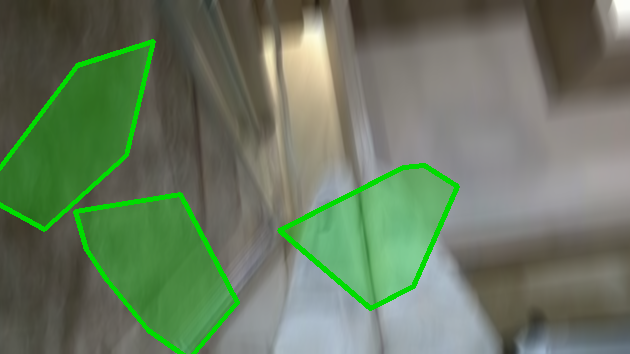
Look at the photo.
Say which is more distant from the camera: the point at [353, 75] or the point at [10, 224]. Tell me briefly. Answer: The point at [10, 224].
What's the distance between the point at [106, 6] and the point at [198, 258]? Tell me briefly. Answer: About 466mm, straight-line.
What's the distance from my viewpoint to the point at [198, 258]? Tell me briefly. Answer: About 829mm from the camera.
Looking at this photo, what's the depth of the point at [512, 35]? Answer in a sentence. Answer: Its depth is about 671mm.
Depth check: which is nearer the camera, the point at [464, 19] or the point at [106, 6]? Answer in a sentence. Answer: The point at [464, 19] is closer.
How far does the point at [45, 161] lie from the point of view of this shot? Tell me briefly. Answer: About 884mm.
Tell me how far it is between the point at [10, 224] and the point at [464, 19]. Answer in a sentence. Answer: I'd say 708mm.
